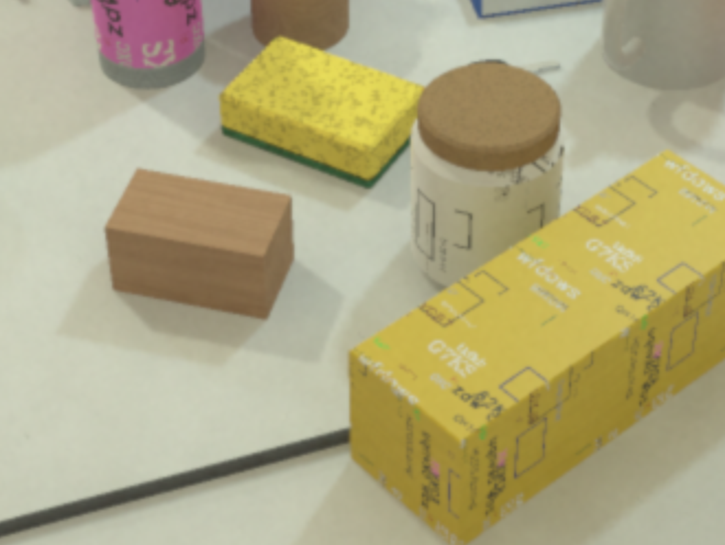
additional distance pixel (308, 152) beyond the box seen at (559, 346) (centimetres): 18.5
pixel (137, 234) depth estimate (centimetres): 91.1
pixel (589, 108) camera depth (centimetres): 104.1
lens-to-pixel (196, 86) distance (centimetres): 106.0
